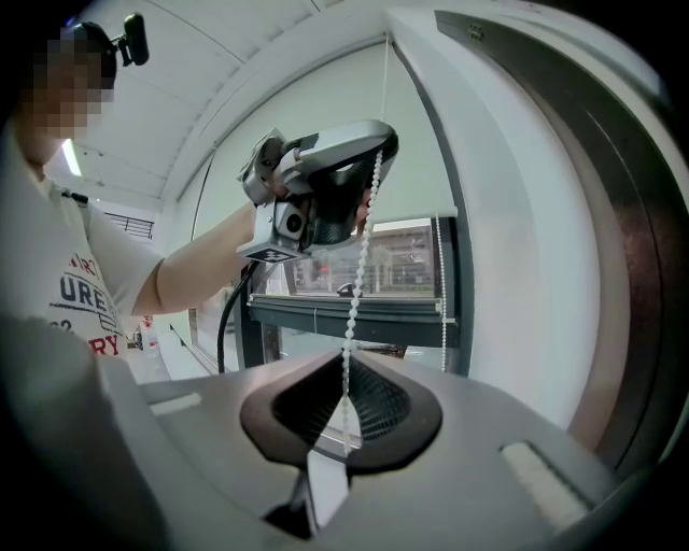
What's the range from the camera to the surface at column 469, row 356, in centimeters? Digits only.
30.7
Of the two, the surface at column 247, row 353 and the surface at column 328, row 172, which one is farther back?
surface at column 247, row 353
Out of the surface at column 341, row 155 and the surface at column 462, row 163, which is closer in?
surface at column 341, row 155
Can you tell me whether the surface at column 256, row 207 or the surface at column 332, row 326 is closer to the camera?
surface at column 256, row 207
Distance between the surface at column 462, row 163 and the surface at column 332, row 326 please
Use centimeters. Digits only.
61.2
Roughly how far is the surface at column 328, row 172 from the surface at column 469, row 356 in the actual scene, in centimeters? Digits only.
45.7
